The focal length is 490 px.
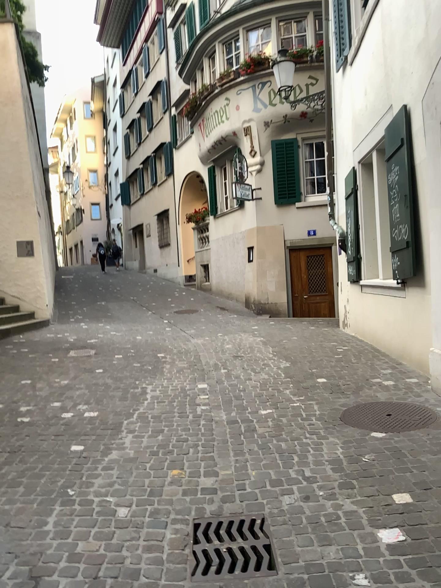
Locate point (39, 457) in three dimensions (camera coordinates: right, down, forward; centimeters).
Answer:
(-119, 111, 322)

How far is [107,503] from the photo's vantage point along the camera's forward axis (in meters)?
2.61

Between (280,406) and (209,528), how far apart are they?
185 cm

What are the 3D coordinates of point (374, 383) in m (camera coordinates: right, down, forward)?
(1.45, 0.90, 4.59)

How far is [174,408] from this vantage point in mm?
4164

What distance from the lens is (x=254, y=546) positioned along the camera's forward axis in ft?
7.31

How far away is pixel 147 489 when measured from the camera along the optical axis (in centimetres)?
277

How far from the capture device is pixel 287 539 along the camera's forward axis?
7.40ft

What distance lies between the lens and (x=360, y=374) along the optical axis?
4922 mm

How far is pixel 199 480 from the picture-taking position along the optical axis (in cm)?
288

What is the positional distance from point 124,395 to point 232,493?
6.93 ft

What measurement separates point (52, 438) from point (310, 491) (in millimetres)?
1904

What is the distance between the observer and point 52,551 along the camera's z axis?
2.19 m

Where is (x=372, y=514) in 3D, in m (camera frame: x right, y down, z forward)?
(0.75, 1.12, 2.41)

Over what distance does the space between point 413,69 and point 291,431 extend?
10.8ft

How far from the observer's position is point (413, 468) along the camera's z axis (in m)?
2.83
